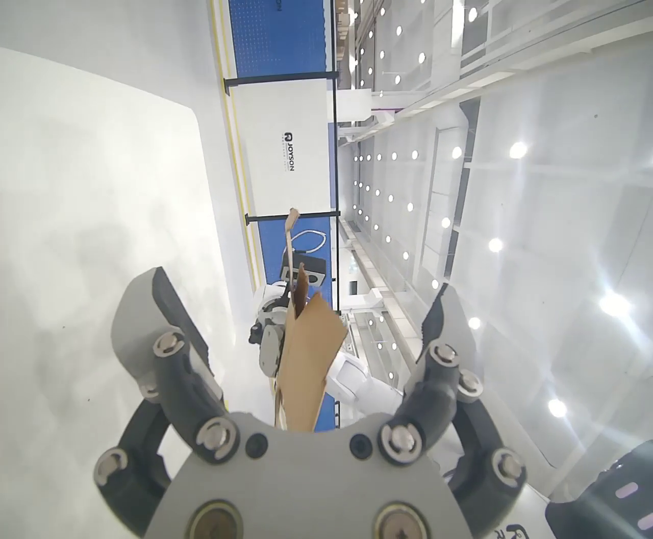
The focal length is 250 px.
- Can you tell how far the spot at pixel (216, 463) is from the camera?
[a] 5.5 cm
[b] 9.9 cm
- [a] 5.5 cm
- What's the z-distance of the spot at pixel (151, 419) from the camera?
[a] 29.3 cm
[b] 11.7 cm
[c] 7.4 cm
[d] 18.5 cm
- [c] 7.4 cm
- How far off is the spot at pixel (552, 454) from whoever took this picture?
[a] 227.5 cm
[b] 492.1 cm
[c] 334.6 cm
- [c] 334.6 cm
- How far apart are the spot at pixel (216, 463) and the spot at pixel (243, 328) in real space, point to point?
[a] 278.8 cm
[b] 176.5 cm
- [a] 278.8 cm
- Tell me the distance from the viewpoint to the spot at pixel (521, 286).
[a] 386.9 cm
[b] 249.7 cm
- [a] 386.9 cm
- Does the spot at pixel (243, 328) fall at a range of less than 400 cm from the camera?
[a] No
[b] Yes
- [b] Yes
